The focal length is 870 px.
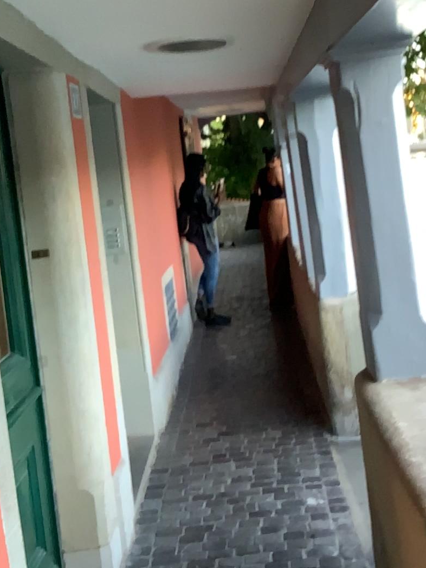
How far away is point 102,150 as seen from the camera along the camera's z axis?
4284 mm

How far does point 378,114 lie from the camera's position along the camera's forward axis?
9.23 ft

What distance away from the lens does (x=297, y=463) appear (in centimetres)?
443

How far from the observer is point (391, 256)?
2886 mm

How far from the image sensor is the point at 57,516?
3.34 metres

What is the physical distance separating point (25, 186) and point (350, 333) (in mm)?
2112

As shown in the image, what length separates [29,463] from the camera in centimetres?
288

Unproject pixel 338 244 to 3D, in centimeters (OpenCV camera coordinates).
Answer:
(66, -21, 456)

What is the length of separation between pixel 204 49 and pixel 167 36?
38 cm

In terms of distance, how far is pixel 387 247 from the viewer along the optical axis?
288cm

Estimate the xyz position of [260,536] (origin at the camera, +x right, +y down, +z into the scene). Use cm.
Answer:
(20, 102, 364)

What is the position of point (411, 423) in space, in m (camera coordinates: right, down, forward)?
(0.56, 0.39, 2.48)

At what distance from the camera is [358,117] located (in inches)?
112

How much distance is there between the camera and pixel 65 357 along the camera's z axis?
3.32m

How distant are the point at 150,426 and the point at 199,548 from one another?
145 centimetres
